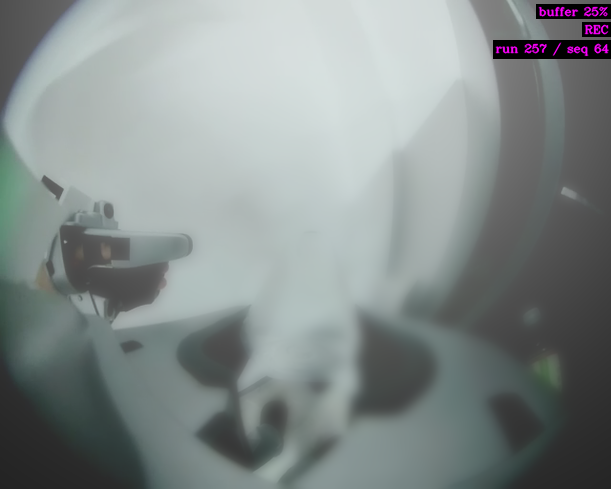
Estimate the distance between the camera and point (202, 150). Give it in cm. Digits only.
21.2
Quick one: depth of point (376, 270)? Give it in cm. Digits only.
55.0
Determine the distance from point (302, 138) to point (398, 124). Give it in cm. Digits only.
26.7
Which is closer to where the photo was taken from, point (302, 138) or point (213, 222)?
point (213, 222)
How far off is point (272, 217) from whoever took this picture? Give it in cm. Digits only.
35.1
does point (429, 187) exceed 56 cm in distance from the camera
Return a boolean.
False
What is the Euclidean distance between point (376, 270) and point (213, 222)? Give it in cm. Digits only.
58.6
